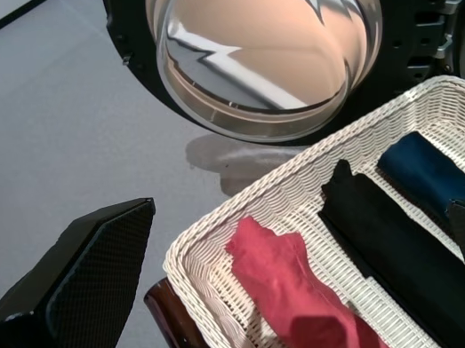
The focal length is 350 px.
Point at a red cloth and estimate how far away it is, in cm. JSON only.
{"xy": [299, 307], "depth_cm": 33.0}
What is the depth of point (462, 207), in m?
0.094
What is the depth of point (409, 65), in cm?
45.4
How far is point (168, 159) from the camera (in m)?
0.935
